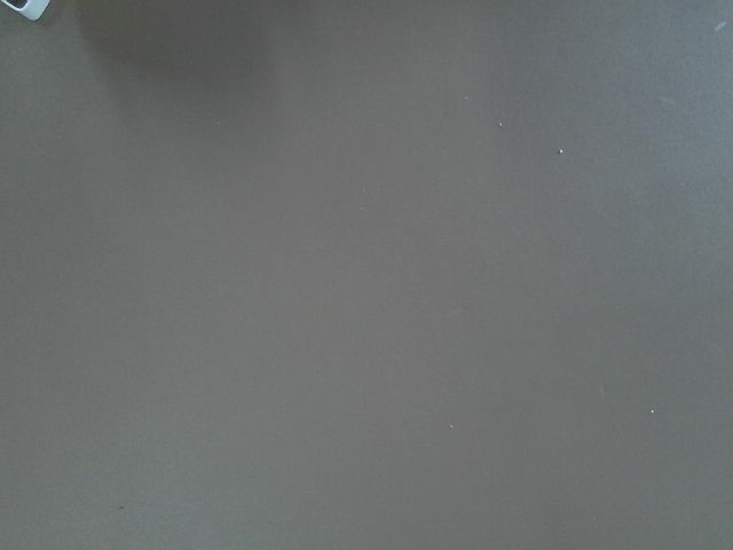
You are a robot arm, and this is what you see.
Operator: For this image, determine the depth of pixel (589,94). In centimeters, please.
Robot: About 33.5 cm from the camera.
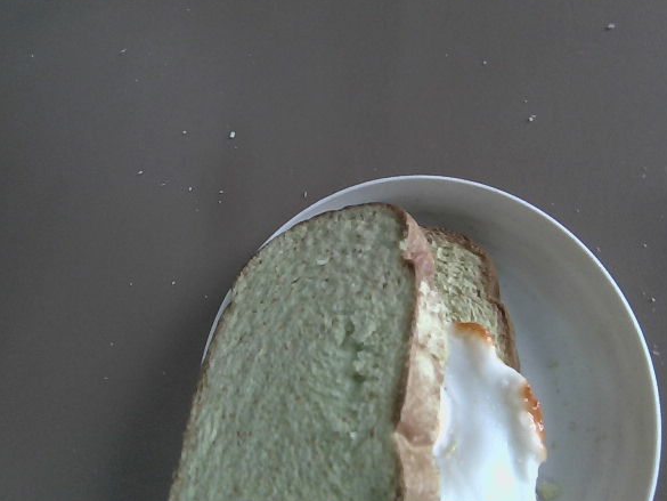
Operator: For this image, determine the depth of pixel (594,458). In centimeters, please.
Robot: About 20.0 cm from the camera.
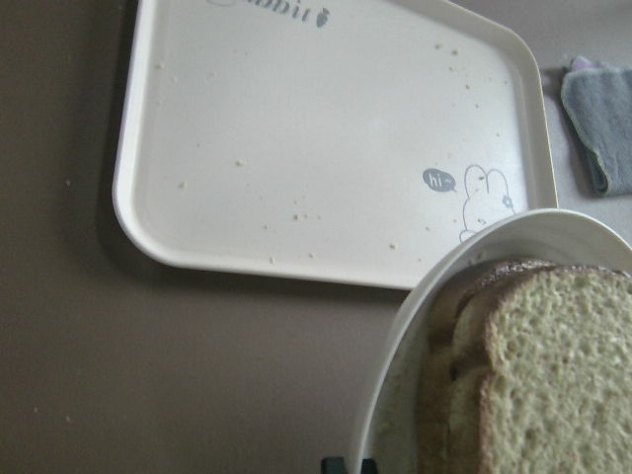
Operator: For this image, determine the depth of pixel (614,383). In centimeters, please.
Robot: About 15.4 cm from the camera.
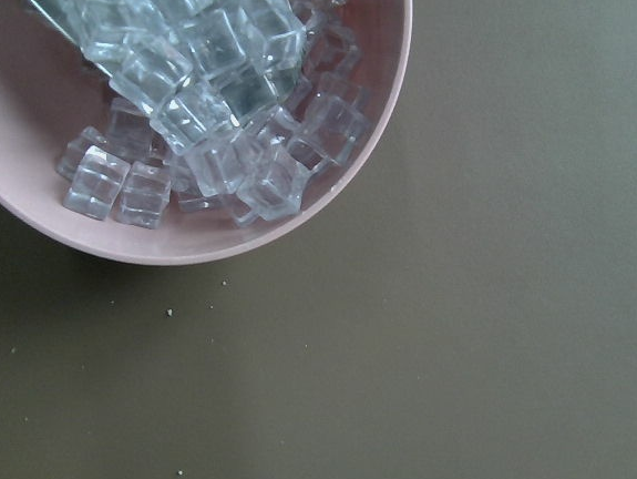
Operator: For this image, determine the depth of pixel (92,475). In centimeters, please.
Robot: About 31.4 cm from the camera.
